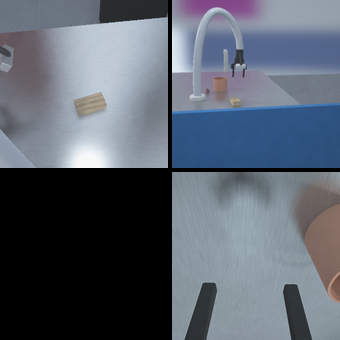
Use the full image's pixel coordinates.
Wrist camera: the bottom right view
How far from the camera would you say the spot at pixel (285, 212) is? Say it as you would aloud. -> One hundred eighty-six millimetres.
How far from the camera would you say the spot at pixel (302, 225) is? Say it as you would aloud. -> Two hundred one millimetres.
How far from the camera would you say the spot at pixel (308, 259) is? Say it as you would aloud. -> Two hundred forty-six millimetres.
How far from the camera would you say the spot at pixel (331, 296) is? Say it as you would aloud. -> One hundred seventy-two millimetres.
How far from the camera would you say the spot at pixel (177, 298) is? Say it as you would aloud. -> Two hundred ninety-five millimetres.
How far from the camera would you say the spot at pixel (312, 222) is? Say it as you would aloud. -> One hundred ninety-eight millimetres.
Distance of the spot at pixel (323, 172) from the lens? Say it as you would aloud. -> One hundred fifty-nine millimetres.
